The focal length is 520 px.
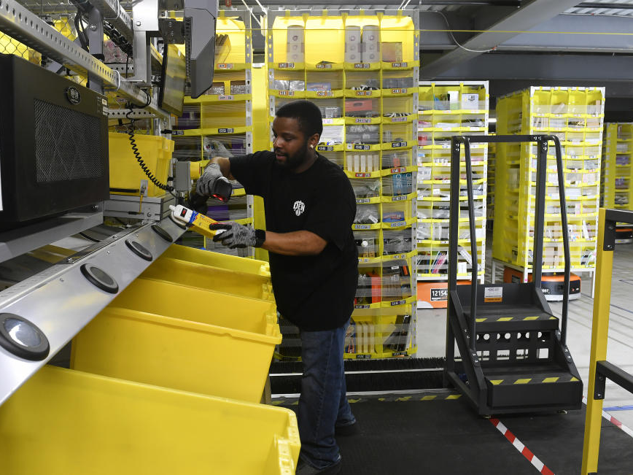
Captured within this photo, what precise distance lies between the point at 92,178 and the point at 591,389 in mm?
2186

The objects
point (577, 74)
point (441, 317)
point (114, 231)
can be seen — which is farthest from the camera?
point (577, 74)

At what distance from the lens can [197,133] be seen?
14.5ft

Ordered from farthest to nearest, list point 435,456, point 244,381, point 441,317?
point 441,317
point 435,456
point 244,381

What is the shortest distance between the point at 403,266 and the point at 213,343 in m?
3.32

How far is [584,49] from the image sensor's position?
835cm

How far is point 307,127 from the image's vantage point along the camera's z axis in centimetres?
268

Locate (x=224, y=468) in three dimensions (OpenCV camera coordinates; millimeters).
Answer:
(-233, 582, 1307)

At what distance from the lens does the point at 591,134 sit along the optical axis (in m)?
7.35

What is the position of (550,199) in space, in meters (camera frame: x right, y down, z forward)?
(3.29, -0.53, 7.34)

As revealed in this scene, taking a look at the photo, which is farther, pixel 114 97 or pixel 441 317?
pixel 441 317

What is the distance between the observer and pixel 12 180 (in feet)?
3.48

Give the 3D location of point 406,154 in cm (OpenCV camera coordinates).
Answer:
(82, -76, 475)

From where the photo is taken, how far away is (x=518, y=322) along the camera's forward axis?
12.7 feet

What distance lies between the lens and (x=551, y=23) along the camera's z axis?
795 centimetres

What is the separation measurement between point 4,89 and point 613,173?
14.8 m

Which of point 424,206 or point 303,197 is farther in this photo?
point 424,206

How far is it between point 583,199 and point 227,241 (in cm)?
662

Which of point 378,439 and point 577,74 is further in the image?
point 577,74

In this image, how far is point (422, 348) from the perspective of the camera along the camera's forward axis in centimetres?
554

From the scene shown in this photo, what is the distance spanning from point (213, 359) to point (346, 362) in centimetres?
299

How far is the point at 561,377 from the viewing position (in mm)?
3739

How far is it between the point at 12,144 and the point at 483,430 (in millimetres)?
3429
